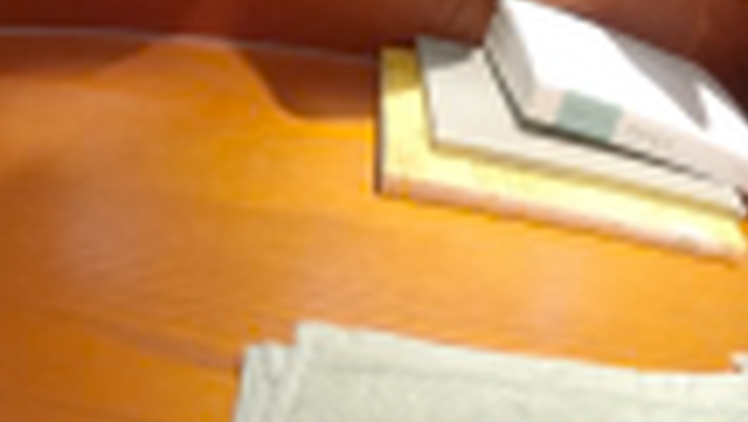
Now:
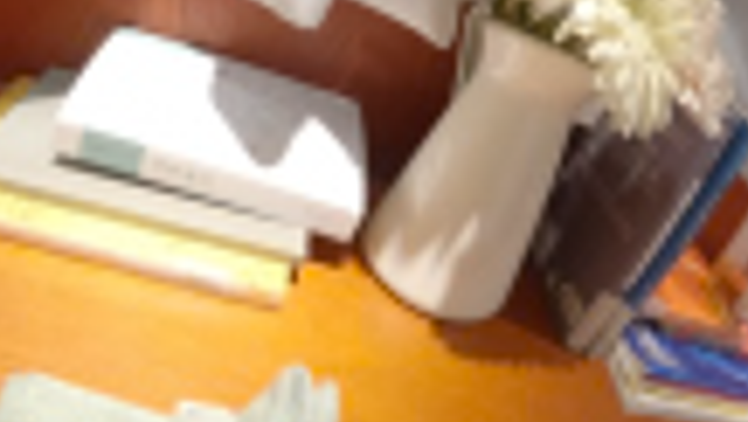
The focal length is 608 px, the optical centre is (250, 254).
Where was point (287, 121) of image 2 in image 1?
[685, 85]
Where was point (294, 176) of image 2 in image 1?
[726, 137]
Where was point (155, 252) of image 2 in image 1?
[648, 218]
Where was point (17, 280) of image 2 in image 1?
[545, 259]
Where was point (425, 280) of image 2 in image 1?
out of view
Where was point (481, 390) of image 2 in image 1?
out of view
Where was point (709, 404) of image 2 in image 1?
out of view
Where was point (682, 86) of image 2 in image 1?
out of view
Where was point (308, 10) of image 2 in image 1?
out of view
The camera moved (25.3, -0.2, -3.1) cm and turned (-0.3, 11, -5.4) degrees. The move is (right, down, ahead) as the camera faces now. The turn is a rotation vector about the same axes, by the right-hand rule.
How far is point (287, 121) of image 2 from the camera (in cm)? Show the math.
In image 1: (685, 85)
Lens distortion: too large to triangulate
Estimated depth ~ 46.5 cm
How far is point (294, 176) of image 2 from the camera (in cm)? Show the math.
In image 1: (726, 137)
Lens distortion: too large to triangulate
Estimated depth ~ 42.4 cm
